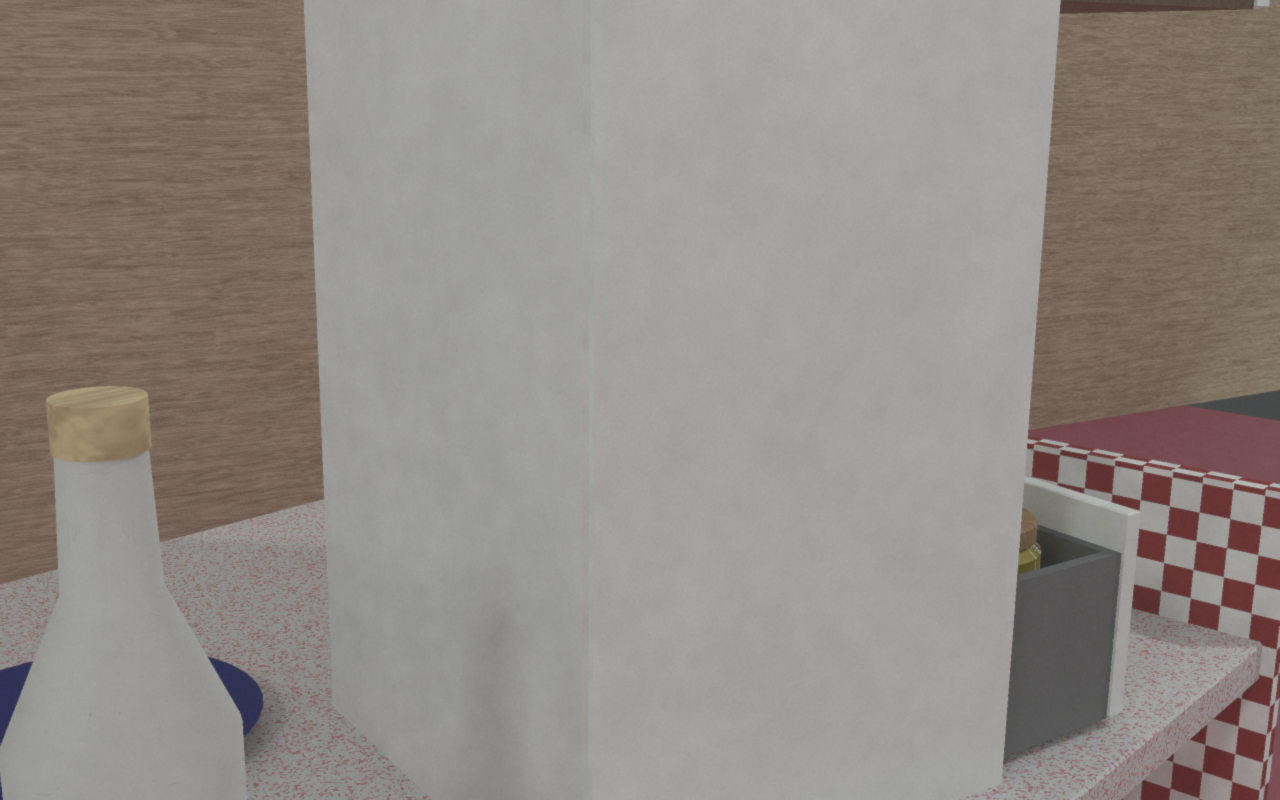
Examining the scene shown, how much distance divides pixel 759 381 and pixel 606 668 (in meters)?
0.149

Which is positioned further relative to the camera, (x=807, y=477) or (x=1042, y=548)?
(x=1042, y=548)

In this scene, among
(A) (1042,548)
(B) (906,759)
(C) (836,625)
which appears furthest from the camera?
(A) (1042,548)

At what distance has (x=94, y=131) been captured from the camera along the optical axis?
10.067 ft

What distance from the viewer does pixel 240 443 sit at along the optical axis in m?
3.368

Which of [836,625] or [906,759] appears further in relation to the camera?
[906,759]

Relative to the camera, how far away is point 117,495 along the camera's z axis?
447mm

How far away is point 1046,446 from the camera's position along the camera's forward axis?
3.711 ft

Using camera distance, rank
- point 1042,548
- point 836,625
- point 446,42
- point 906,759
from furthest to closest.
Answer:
point 1042,548 → point 906,759 → point 836,625 → point 446,42

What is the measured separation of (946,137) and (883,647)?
264 millimetres

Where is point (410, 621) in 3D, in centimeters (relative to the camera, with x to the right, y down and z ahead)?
(-12.8, 12.3, 80.5)

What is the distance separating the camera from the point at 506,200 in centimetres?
65.7

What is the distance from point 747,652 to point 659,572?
0.074 m

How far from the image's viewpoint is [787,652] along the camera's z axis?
2.354ft

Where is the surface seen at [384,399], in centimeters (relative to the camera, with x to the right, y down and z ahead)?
(-14.1, 0.0, 79.8)

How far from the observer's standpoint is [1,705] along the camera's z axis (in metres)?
0.900

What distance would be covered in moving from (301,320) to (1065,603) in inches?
108.20

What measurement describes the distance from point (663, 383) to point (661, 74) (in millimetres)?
134

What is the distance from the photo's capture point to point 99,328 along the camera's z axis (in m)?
3.156

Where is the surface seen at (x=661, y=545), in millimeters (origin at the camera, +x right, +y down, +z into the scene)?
(10, 66, 659)

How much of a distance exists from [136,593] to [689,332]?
0.276 metres

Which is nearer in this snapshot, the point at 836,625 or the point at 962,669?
the point at 836,625

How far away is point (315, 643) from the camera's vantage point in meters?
1.023
